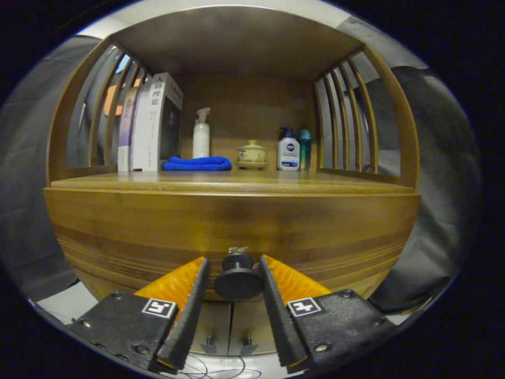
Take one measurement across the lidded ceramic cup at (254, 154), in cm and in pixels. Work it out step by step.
Actual span: about 6.9 cm
Edge pixels: (237, 154), (265, 155)
Apparent span = sqrt((265 - 237)^2 + (155 - 154)^2) = 28 px
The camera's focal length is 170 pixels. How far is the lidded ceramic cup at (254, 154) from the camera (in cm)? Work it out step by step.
Distance from the camera = focal length * actual span / apparent span = 170 * 6.9 / 28 = 41.9 cm
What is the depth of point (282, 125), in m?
0.46
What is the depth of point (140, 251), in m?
0.14
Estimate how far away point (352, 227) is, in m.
0.14
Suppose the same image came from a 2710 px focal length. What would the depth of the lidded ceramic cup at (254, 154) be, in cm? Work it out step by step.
Distance from the camera = focal length * actual span / apparent span = 2710 * 6.9 / 28 = 667.8 cm
